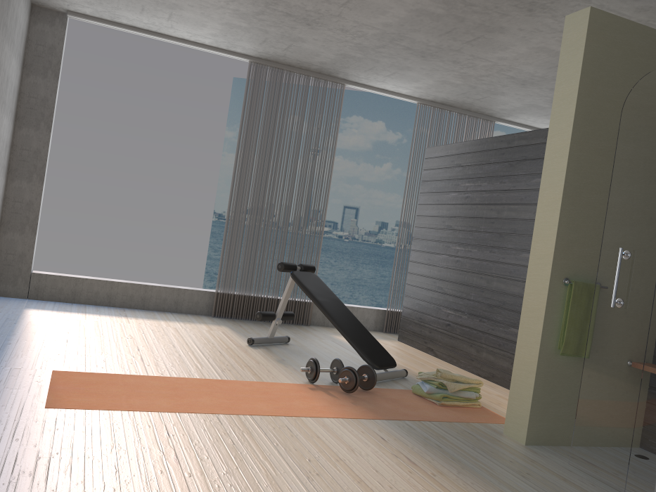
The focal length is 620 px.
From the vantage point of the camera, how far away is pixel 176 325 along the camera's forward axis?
5782 millimetres

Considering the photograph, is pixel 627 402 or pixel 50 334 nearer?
pixel 627 402

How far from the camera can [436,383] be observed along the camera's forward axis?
13.8ft

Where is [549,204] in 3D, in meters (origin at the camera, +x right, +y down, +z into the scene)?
(1.28, -0.24, 3.62)

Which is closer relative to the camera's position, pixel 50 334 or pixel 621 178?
pixel 621 178

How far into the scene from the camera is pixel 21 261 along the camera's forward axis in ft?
19.5

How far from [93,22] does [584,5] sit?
4.41 m

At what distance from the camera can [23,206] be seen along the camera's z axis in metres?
5.92

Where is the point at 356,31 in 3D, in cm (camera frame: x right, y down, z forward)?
(24, -181, 525)

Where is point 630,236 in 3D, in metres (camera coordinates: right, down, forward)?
(1.50, -0.05, 3.09)

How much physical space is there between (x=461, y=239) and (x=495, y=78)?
159cm

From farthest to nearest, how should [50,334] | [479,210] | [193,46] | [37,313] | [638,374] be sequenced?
1. [193,46]
2. [479,210]
3. [37,313]
4. [50,334]
5. [638,374]

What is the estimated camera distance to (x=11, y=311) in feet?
17.3

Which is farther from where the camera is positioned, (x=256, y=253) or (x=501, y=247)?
(x=256, y=253)

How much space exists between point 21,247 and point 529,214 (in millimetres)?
4658

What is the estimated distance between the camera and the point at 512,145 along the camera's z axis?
5435 mm

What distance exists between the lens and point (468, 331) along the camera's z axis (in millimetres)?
5669

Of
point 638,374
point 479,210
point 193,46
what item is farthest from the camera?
point 193,46

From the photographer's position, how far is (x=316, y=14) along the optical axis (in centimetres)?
499

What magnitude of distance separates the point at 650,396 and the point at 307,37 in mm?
4113

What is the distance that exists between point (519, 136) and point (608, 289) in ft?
8.15

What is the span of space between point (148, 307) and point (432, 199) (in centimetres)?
315

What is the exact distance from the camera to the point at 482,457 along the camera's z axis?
10.6 feet
